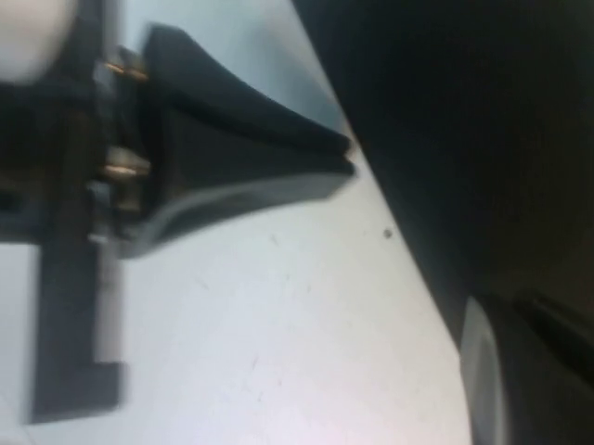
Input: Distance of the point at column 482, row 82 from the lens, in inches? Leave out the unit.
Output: 6.8
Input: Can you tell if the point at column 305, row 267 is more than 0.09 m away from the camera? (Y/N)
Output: Y.
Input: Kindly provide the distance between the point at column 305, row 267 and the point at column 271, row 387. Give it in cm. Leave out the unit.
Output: 5.5
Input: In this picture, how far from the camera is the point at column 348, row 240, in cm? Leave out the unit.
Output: 20.4
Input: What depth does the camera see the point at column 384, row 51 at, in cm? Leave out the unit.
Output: 18.6
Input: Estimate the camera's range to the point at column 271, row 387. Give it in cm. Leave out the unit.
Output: 23.1
